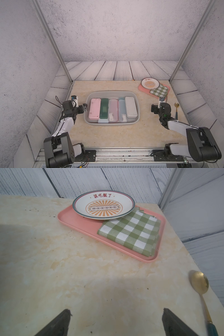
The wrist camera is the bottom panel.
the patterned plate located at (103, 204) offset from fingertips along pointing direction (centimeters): 31.3
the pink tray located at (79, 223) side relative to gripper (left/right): left
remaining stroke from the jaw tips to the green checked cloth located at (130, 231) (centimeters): 20.0
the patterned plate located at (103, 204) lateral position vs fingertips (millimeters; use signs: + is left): 51
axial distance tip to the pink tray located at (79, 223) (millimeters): 223
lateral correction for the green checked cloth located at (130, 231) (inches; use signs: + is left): -1.4
